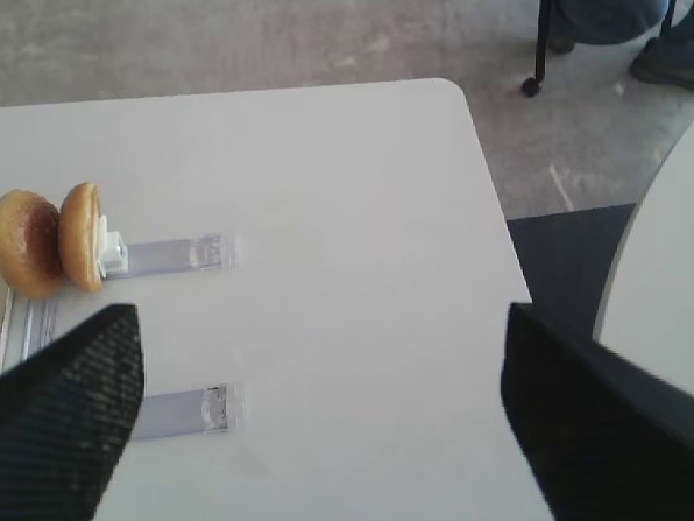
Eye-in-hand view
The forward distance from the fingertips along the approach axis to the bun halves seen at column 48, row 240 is 13.2in.
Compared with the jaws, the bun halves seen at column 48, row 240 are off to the left.
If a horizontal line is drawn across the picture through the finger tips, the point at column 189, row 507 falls below it.
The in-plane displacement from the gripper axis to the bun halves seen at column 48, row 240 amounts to 9.0in to the left and 4.8in down.
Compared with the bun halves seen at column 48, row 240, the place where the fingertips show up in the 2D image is lower.
